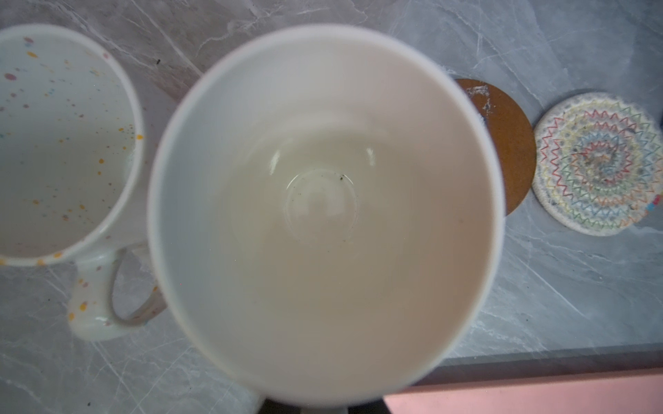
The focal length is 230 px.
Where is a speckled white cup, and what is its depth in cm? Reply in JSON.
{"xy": [54, 143], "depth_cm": 12.9}
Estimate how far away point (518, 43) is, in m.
0.197
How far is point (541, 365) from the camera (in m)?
0.179
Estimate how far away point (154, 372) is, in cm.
18.8
